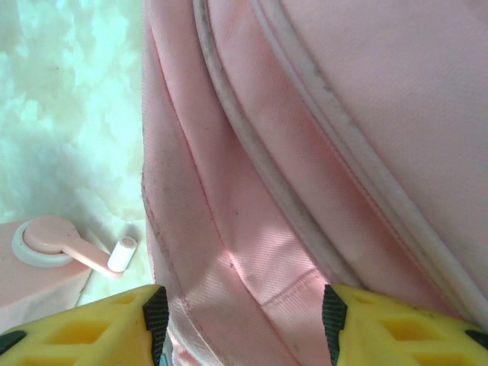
Compute the lateral displacement of the backpack at x=320, y=114 from the center of the fingertips. Roughly is fine.
=> 19 millimetres to the right.
How far sideways must you move the gripper to be aligned with the cube-like box at x=42, y=278? Roughly is fine.
=> 118 millimetres to the left.
If the hand keeps moving straight where it points, how far until the fingertips are level with the cube-like box at x=42, y=278? Roughly is fine.
=> 64 millimetres.
Tell me how much farther the gripper must advance to line up with the backpack at x=320, y=114. Roughly is fine.
=> 9 millimetres.
